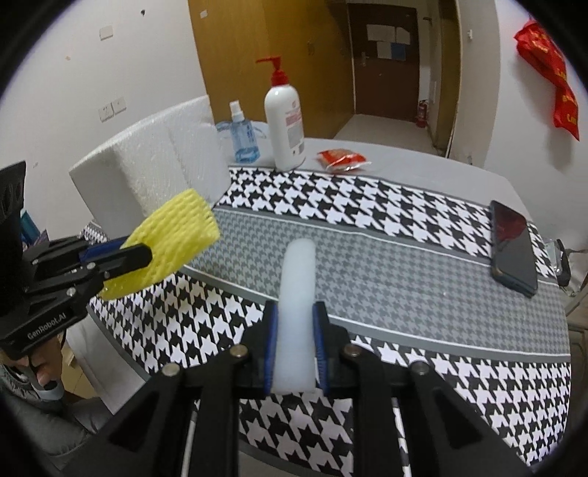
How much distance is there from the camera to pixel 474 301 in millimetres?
168

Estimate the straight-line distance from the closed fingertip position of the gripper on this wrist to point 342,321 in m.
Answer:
0.071

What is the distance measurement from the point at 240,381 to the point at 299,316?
0.060 meters

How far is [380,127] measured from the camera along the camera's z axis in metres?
2.675

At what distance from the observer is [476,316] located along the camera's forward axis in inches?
6.20

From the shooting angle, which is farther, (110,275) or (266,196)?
(266,196)

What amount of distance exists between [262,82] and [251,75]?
100 millimetres

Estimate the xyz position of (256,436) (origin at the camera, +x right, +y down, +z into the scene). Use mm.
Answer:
(-28, 139, 122)

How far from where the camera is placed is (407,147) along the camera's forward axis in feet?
7.083

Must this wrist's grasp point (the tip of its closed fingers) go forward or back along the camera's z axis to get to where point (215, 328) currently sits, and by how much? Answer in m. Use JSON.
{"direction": "forward", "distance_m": 0.061}

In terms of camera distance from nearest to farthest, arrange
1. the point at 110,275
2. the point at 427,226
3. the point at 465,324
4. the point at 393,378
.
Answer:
the point at 393,378
the point at 110,275
the point at 465,324
the point at 427,226

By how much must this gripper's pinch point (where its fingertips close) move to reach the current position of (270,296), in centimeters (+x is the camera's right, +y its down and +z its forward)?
(-2.4, 0.8, 8.0)

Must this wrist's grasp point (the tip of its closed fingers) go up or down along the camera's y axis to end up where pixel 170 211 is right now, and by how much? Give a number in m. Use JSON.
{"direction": "up", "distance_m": 0.065}

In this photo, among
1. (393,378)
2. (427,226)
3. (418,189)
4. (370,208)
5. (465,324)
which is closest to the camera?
(393,378)

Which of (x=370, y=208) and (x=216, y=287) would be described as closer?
(x=216, y=287)

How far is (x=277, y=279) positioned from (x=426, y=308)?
147mm

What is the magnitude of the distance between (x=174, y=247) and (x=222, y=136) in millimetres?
1475

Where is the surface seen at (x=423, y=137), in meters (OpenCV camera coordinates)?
(1.756, -1.531, 2.410)

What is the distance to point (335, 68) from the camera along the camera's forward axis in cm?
198.1

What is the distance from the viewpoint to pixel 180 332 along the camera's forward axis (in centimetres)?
19.0

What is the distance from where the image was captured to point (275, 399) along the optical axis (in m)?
0.143

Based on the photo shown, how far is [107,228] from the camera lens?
0.841ft

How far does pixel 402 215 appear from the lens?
26.4cm

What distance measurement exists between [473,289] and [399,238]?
0.105 m

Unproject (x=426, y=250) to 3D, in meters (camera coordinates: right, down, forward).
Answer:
(0.148, 0.000, 0.222)

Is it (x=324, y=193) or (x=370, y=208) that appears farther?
(x=324, y=193)

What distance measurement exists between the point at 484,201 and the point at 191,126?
451 mm
